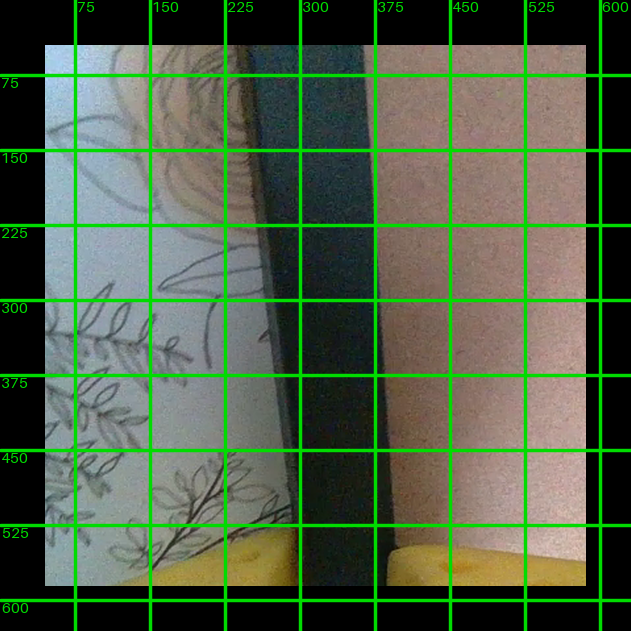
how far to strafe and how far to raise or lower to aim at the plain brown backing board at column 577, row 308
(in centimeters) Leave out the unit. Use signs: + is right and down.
[3.8, -3.6]
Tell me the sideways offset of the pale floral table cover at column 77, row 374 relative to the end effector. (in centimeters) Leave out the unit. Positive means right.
-4.9
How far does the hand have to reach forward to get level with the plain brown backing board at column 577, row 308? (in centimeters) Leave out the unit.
3.0
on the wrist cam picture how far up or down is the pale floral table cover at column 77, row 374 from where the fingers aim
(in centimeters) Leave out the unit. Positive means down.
-3.6
